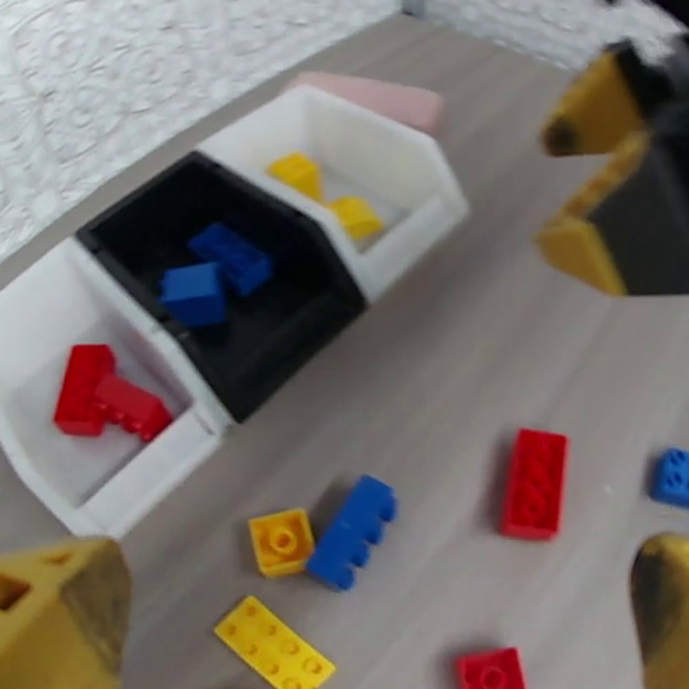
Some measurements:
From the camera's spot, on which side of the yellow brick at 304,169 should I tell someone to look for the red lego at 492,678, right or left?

right

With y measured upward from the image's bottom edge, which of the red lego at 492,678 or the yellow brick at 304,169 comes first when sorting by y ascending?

the red lego

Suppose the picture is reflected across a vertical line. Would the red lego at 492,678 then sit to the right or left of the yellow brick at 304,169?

left

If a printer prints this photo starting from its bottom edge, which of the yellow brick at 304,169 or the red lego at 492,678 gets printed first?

the red lego

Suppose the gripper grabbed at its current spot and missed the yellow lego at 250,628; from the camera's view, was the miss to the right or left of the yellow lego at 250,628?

right

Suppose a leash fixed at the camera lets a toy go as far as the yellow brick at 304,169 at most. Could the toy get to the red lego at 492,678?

yes

